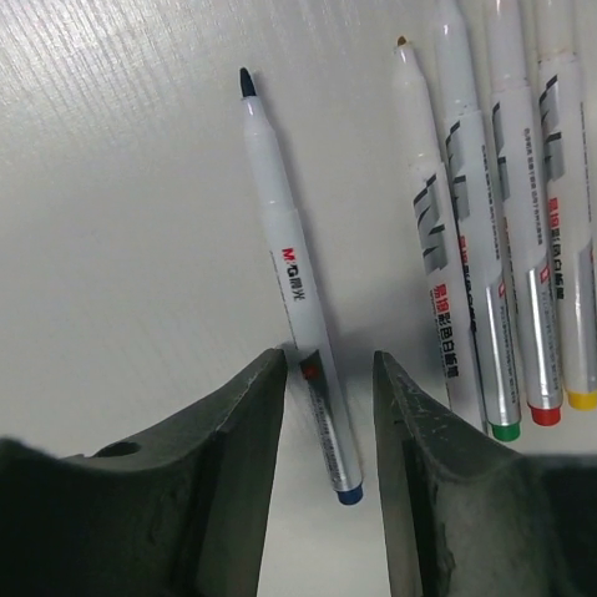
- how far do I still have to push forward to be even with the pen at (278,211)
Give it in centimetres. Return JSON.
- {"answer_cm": 2}
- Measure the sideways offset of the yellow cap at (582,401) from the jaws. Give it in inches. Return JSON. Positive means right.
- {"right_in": 3}
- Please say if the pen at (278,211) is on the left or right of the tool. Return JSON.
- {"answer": "left"}
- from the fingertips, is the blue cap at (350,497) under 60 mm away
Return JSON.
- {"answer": true}
